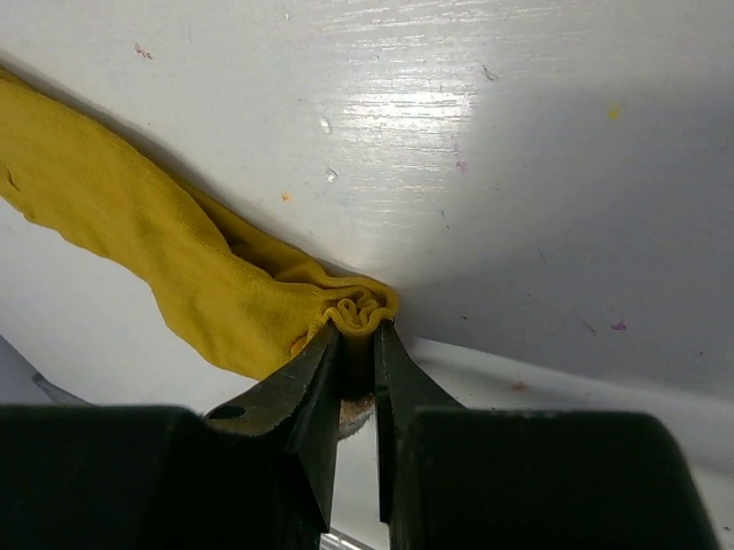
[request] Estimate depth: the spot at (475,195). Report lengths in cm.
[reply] 10.3 cm.
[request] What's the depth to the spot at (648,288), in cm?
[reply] 9.7 cm.
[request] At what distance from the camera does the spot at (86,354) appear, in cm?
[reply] 38.1 cm.
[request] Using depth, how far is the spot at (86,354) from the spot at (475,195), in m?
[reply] 0.397 m.
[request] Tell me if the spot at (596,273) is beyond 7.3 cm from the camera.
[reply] Yep.
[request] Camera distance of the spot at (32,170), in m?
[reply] 0.176 m.
